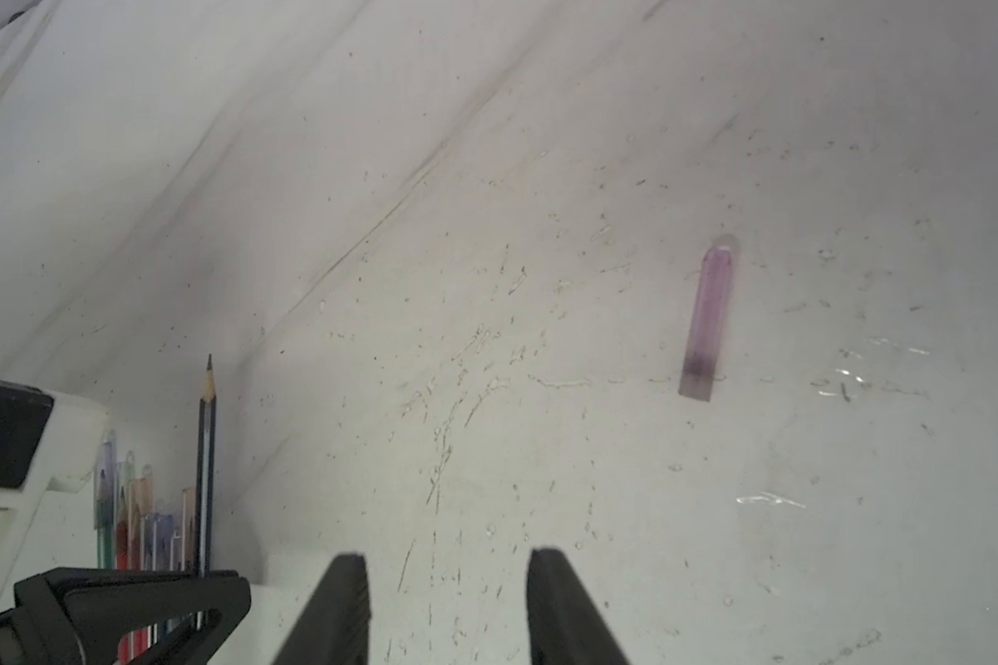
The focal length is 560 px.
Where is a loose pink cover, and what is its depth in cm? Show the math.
Location: (707, 322)
Opposite edges: (694, 397), (721, 244)
Size in pixels = √((721 − 694)² + (397 − 244)²) = 155 px
Physical size ≈ 5.0 cm
Distance = focal length × physical size / size in pixels = 560 × 5.0 / 155 = 18.1 cm
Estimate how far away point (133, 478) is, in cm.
33.4
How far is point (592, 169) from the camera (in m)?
0.220
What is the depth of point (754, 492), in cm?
18.0
